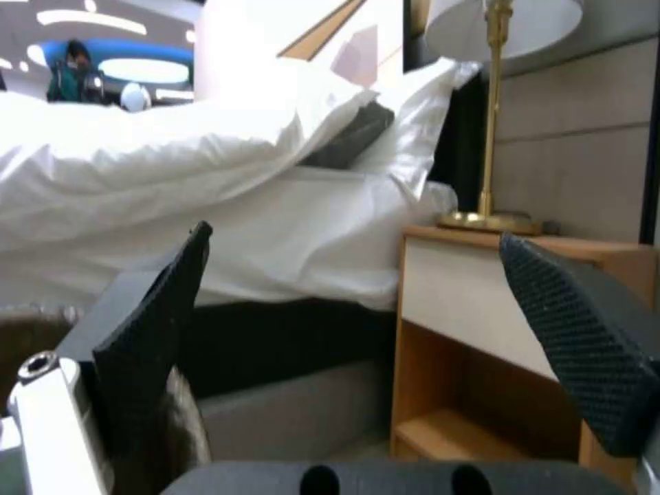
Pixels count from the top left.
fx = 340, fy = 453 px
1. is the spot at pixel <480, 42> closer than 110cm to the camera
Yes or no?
yes
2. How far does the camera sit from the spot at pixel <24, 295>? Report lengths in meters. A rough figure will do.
That's 0.43m.
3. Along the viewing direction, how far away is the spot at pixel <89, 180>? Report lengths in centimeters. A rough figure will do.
Roughly 43cm.
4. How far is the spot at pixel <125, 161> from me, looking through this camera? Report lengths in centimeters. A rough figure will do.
Maybe 45cm.
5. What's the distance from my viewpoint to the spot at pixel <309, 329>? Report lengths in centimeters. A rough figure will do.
Close to 72cm.
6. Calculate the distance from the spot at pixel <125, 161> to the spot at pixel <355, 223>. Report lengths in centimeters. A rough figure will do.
About 42cm.
